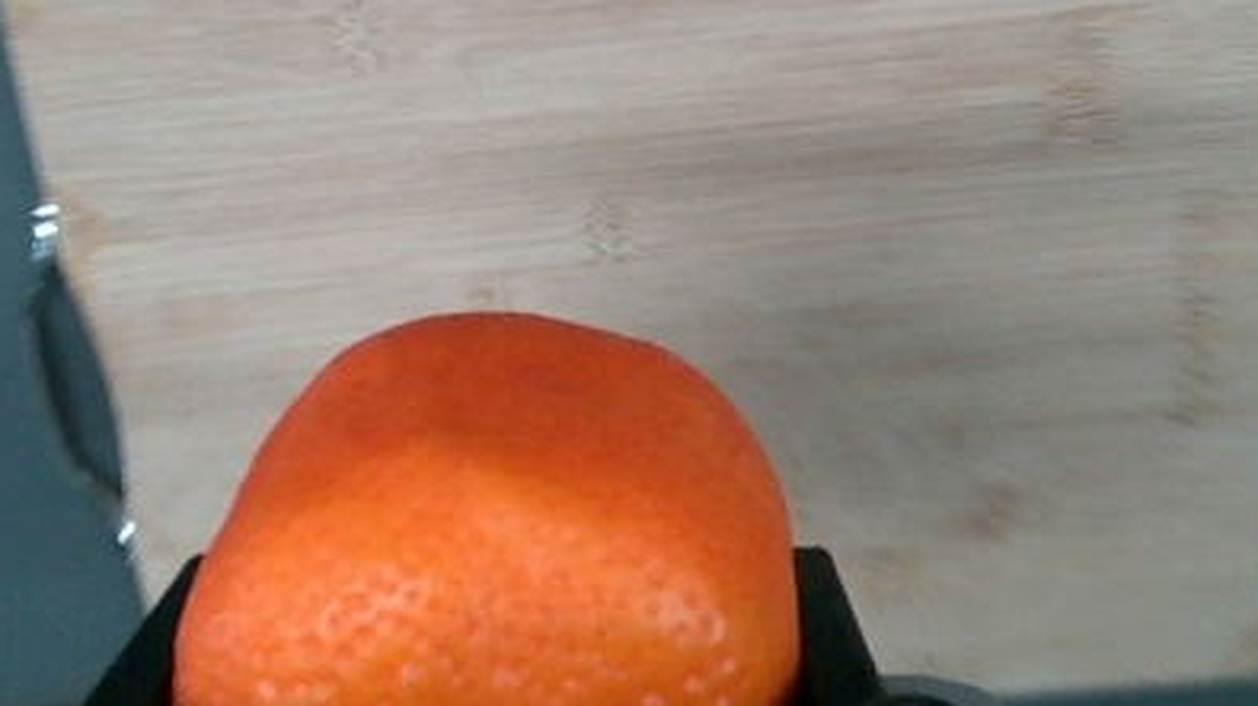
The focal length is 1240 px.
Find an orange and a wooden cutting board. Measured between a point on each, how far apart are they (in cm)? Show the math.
Orange: at (493, 653), depth ≈ 10.9 cm
Wooden cutting board: at (940, 158), depth ≈ 32.1 cm
Difference across the image ≈ 11.1 cm
Depth difference = 32.1 - 10.9 = 21.2 cm
Straight-line distance = √(difference across the image² + depth difference²) = √(11.1² + 21.2²) = 23.9 cm
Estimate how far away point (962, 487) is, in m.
0.350
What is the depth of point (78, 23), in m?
0.321
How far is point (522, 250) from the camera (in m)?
0.333
